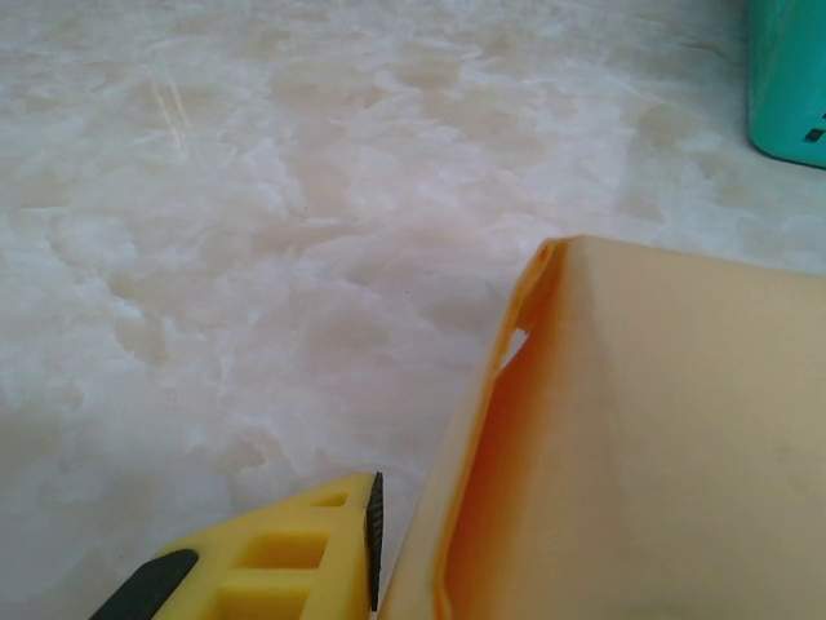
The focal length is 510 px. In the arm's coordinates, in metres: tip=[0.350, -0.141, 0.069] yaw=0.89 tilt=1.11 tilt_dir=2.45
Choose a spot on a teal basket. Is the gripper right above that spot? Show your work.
Teal basket: pixel (787, 29)
Going straight down, the gripper lands at: (401, 567)
Error right in the image ≈ 0.156 m
Error up in the image ≈ 0.192 m
Image right, in the arm's axes = (cos(yaw), sin(yaw)) = (cos(0.89), sin(0.89)) = (0.629, 0.777)
Image up, in the arm's axes = (-sin(yaw), cos(yaw)) = (-0.777, 0.629)
Move = error right × image right + error up × image up = 0.156 × (0.629, 0.777) + 0.192 × (-0.777, 0.629) = (-0.051, 0.242) m
New position = tip + move = (0.350, -0.141) + (-0.051, 0.242) = (0.299, 0.101) m
Distance to move = √((-0.051)² + 0.242²) = 0.247 m
Lined up (within 0.02 m)? 0.247 ≥ 0.02, so no
